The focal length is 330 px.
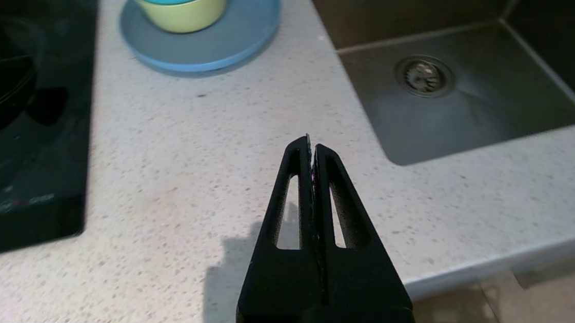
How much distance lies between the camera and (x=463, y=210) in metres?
0.27

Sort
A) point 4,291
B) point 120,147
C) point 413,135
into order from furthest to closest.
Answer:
point 413,135, point 120,147, point 4,291

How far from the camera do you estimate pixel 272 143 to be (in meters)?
0.31

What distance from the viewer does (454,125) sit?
0.60 m

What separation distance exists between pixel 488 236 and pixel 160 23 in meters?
0.38

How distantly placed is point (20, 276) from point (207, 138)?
0.593 feet

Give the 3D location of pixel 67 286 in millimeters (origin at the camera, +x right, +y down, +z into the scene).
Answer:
(-162, 93, 237)

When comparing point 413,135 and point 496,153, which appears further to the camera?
point 413,135

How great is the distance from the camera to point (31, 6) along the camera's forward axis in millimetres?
426

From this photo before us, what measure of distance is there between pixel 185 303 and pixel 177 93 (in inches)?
8.21

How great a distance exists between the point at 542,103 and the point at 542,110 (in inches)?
0.72

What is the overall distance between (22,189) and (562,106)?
817 mm

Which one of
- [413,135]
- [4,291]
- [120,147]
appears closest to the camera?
[4,291]

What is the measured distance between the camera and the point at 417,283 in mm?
248

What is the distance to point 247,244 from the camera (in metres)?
0.26

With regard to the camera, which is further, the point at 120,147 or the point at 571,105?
the point at 571,105

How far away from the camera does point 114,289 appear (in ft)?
0.78

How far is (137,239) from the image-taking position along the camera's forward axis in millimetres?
257

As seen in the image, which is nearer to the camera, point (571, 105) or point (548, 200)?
point (548, 200)

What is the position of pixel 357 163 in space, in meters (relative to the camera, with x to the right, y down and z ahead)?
(0.062, 0.002, 0.298)

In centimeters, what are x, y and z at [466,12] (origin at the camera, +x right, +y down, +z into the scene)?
(38.5, -32.1, 72.8)

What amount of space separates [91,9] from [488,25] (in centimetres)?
76.9

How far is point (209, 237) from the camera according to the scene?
25.9 cm
